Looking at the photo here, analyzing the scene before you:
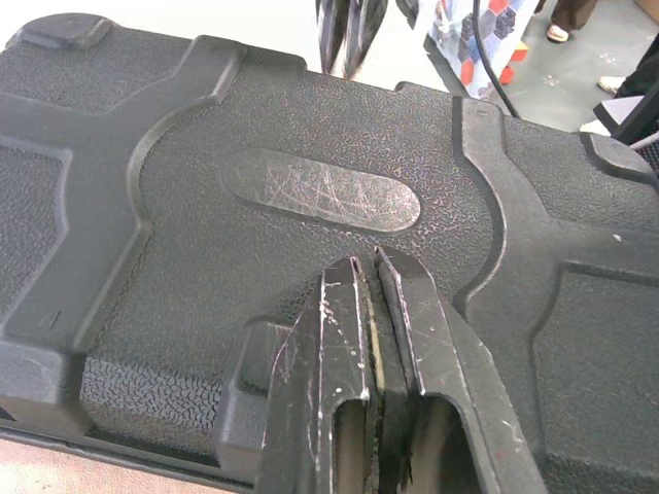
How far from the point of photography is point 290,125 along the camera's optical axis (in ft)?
0.439

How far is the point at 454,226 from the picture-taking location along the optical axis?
0.383 feet

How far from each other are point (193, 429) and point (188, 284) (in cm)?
3.3

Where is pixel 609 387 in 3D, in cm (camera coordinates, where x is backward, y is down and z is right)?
(-9.8, 3.4, 6.8)

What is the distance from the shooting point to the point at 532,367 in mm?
95

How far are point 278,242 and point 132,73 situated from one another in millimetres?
82

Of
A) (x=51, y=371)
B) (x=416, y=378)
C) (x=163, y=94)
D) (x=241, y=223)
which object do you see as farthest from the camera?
(x=163, y=94)

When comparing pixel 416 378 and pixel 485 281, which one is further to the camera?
pixel 485 281

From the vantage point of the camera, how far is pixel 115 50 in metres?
0.141

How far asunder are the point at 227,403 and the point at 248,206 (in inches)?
2.07

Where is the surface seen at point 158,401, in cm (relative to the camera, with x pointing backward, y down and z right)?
(-8.7, 3.3, -3.7)

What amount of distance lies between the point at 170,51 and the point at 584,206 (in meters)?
0.166

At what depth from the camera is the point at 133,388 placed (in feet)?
0.286

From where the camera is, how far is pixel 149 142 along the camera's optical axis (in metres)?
0.120

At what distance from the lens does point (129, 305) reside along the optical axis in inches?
3.71

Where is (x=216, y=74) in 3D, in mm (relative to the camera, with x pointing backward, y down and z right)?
(-140, -60, -39)

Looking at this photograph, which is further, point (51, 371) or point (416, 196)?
point (416, 196)

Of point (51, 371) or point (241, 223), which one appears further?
point (241, 223)

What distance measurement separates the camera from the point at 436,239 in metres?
0.113

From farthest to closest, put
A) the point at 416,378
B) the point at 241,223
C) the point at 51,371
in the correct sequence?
the point at 241,223 > the point at 51,371 > the point at 416,378

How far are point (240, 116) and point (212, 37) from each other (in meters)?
0.041

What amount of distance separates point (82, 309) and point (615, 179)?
7.17 inches

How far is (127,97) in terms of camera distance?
128 millimetres
